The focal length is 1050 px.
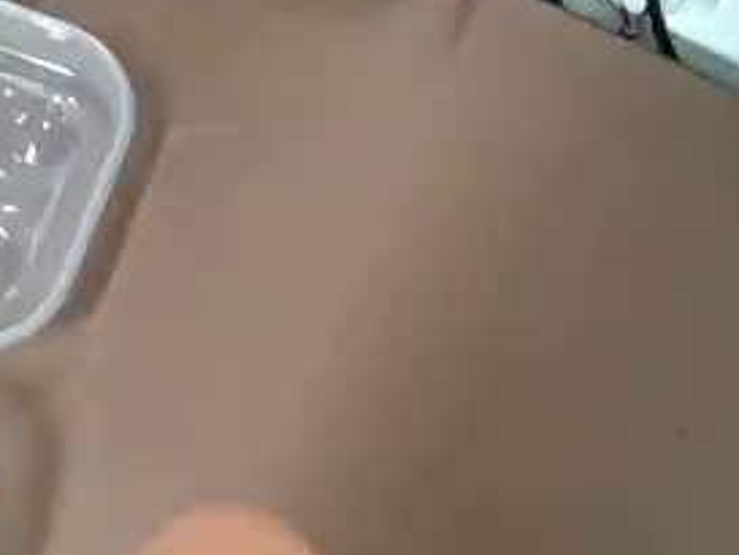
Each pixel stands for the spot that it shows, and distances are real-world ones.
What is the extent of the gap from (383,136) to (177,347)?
0.330ft

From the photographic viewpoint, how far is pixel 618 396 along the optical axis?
36.0cm

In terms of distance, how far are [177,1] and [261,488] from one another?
0.168 metres

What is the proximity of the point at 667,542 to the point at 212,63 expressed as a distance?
8.76 inches

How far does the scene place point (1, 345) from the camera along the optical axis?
0.328 metres

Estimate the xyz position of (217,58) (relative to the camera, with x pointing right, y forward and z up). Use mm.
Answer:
(-52, 362, 74)

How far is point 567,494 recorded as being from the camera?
351 mm

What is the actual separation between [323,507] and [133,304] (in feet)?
0.299

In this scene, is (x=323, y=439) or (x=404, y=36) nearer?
(x=323, y=439)

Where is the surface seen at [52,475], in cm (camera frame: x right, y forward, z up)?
(-10.2, 32.8, -6.4)

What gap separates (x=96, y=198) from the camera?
0.339m

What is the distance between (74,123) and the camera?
347 mm

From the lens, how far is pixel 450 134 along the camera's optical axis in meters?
0.369

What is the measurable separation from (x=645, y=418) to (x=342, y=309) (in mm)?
109

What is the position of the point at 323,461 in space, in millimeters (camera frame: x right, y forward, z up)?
(-15, 341, -61)

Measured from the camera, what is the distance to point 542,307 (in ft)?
1.188

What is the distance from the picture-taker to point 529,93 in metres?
0.376

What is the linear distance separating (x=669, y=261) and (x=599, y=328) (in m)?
0.035

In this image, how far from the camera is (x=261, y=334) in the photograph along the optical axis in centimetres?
34.7
